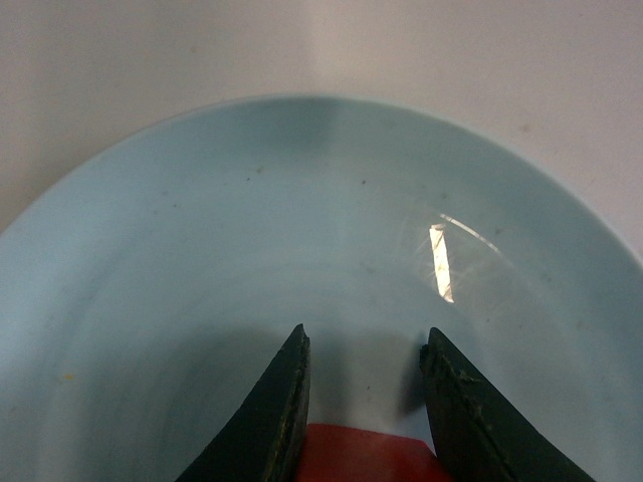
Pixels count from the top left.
Prompt: Say the depth of the pale blue plate at <202, 252>.
Response: 0.113 meters

Prompt: Which is closer to where the photo was taken from, the surface at <446, 362> or the surface at <94, 225>?
Response: the surface at <446, 362>

Prompt: distance camera the surface at <176, 86>
Response: 0.134 meters

Prompt: Could you estimate how far the surface at <265, 343> is from the camera?
Response: 0.108 meters

Prompt: At what distance from the camera does the surface at <94, 418> appear?
Response: 0.104 meters

Prompt: Distance, the surface at <56, 400> to the pale blue plate at <202, 252>?
Response: 0.053 meters

Prompt: What's the straight distance from the surface at <94, 418> over to the surface at <265, 343>?
Response: 0.048 meters

Prompt: Depth reading at the surface at <56, 400>?
Response: 0.104 meters

